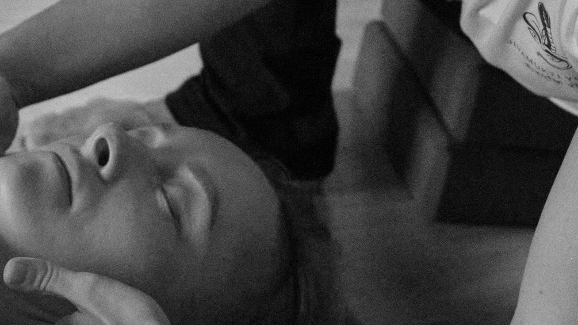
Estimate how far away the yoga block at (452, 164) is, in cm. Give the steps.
Opposite edges: (354, 84), (539, 218)
Actual size ≈ 19.3 cm
Apparent size = √((539 − 354)² + (218 − 84)²) = 228 px
Focal length ≈ 2500 px
Distance from the camera = focal length × actual size / apparent size = 2500 × 19.3 / 228 = 211.6 cm
